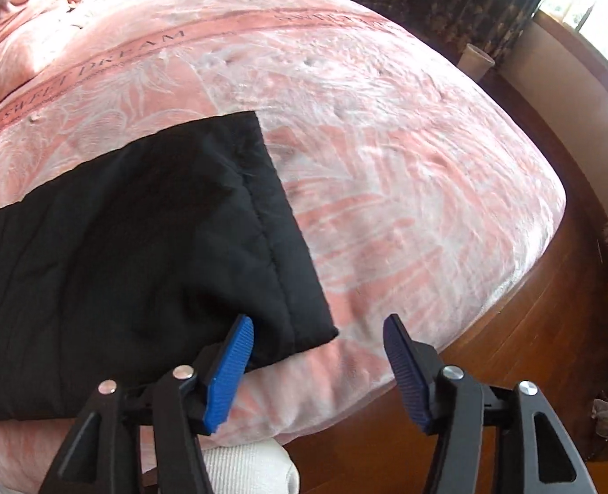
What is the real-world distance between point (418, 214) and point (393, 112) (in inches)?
5.52

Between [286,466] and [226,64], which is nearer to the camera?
[286,466]

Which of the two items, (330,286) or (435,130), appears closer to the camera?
(330,286)

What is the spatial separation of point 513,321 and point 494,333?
120 mm

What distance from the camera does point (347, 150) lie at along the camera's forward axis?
9.52 inches

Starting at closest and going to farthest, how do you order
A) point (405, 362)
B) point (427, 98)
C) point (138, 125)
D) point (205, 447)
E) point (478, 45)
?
point (405, 362), point (205, 447), point (138, 125), point (427, 98), point (478, 45)

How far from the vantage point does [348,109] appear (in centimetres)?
26.2

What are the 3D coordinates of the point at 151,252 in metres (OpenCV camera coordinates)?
(-0.094, 0.003, 0.149)

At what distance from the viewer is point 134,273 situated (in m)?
0.14

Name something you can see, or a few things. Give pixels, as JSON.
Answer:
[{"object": "white cloth", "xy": [245, 485]}, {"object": "window", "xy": [605, 28]}]

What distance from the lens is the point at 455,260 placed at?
0.21m

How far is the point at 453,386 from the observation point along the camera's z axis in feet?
0.21

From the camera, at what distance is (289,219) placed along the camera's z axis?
173mm

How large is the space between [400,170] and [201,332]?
0.22m

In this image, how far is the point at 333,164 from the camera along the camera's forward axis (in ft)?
0.76

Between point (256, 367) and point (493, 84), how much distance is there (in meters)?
2.24

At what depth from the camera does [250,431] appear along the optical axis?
0.448ft

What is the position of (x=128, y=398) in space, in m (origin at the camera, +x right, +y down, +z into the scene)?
(-0.057, 0.047, 0.063)
